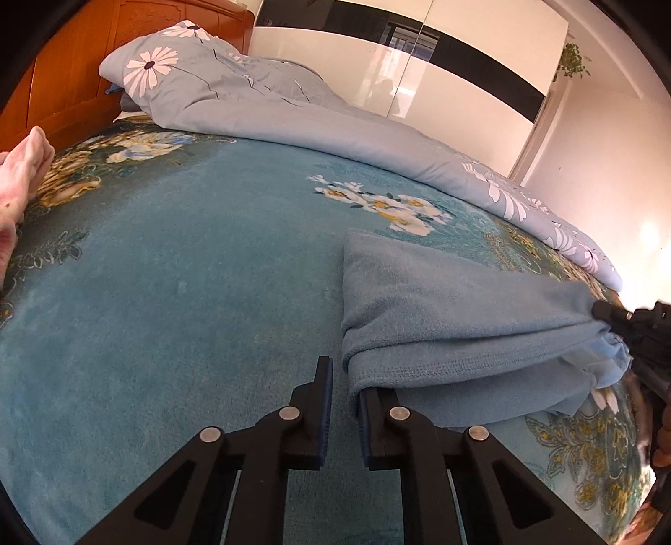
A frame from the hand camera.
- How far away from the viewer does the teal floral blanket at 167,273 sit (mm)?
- 161 mm.
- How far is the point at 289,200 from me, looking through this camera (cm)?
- 28.8 cm.
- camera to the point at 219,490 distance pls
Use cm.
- 5.1 cm.
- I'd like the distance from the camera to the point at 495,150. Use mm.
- 1412 mm.
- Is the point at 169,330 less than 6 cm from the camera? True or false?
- False.
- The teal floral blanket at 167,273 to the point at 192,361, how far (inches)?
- 3.1 in.
